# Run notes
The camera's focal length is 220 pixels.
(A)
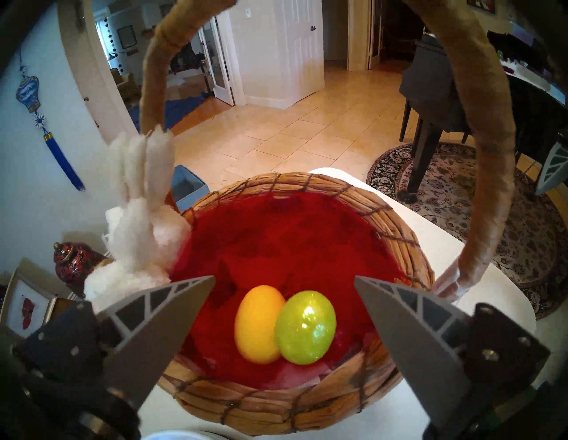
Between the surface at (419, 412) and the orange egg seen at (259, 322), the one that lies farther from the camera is the surface at (419, 412).
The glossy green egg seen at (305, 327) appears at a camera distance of 11.1 cm.
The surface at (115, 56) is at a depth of 379.7 cm.
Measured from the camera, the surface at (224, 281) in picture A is 17.7 cm away.
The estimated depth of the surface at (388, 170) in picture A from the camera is 164.7 cm.
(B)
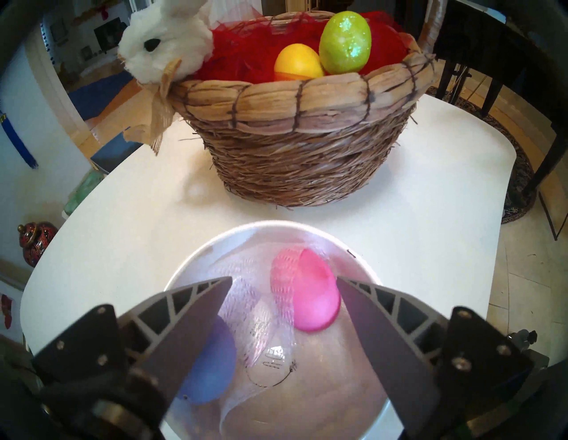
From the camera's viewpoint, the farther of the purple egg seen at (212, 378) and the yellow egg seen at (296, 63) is the yellow egg.
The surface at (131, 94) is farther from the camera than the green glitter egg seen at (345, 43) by 223.2 cm.
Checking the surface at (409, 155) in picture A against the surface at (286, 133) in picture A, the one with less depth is the surface at (409, 155) in picture A.
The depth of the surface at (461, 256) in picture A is 8.7 cm.
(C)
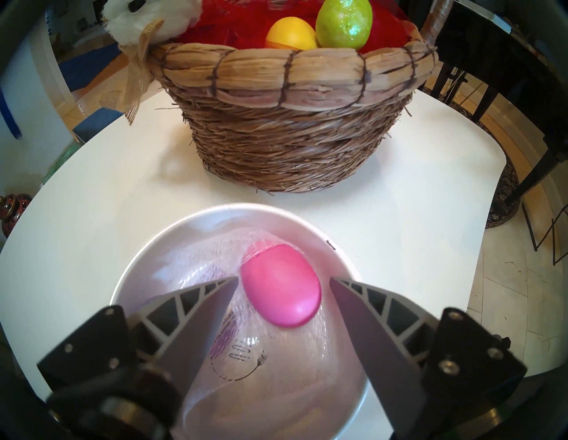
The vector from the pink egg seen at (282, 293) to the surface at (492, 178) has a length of 30.7 cm.
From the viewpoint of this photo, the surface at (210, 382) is 11.5 cm away.
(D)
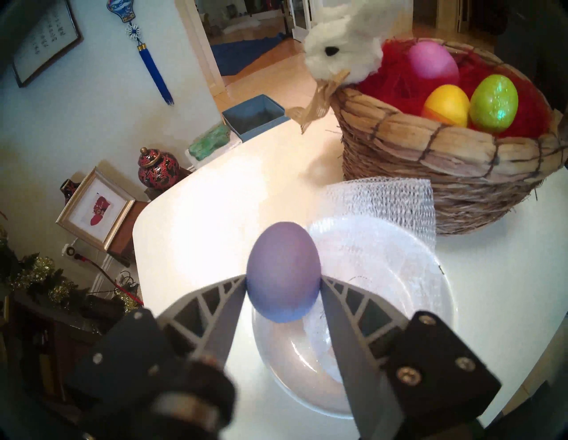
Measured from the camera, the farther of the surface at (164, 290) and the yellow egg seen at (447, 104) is the surface at (164, 290).
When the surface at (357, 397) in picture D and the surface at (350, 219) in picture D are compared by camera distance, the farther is the surface at (350, 219) in picture D.
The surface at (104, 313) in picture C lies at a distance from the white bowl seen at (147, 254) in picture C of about 6.4 cm.
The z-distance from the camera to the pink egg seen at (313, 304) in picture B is 12.4 cm.
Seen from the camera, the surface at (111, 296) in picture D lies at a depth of 101.4 cm.
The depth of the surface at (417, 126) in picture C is 27.5 cm.
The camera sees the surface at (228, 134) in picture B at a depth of 14.2 cm.
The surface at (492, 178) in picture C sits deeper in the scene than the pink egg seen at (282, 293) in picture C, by 11.6 cm.
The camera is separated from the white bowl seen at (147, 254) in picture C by 12.1 cm.
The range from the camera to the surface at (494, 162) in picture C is 25.0 cm.
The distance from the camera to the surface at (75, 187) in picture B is 97.9 cm.
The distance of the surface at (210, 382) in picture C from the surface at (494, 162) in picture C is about 40.4 cm.
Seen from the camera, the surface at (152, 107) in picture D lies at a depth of 104.5 cm.
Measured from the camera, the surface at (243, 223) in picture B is 21.1 cm away.
